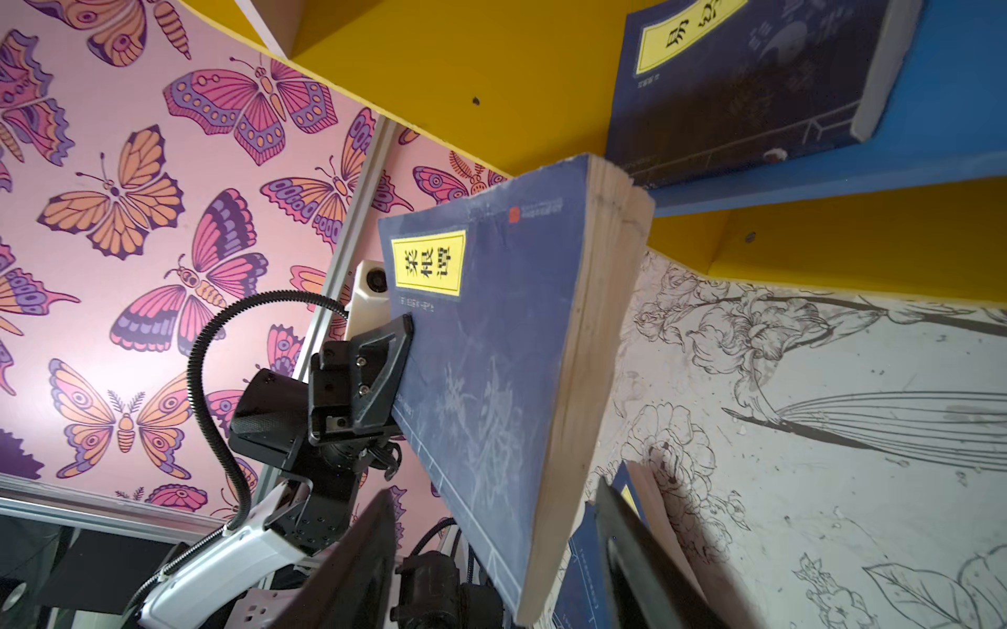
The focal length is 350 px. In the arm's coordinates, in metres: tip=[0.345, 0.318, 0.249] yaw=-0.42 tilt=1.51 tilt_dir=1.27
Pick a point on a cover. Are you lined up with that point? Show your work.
Cover: pixel (491, 354)
Where the gripper would land if lowered vertically: below the picture
Offset right in the picture ≈ 0.001 m
Offset up in the picture ≈ 0.057 m
Picture right, in the arm's axes = (cos(yaw), sin(yaw)) = (cos(-0.42), sin(-0.42)) = (0.913, -0.408)
Picture up, in the arm's axes = (-sin(yaw), cos(yaw)) = (0.408, 0.913)
Move = offset right * picture right + offset up * picture up = 0.001 * (0.913, -0.408) + 0.057 * (0.408, 0.913) = (0.024, 0.052) m
New position = tip + move = (0.345, 0.318) + (0.024, 0.052) = (0.369, 0.370) m
Distance to move = sqrt(0.024^2 + 0.052^2) = 0.057 m
Lined up (within 0.02 m)? 0.057 >= 0.02, so no
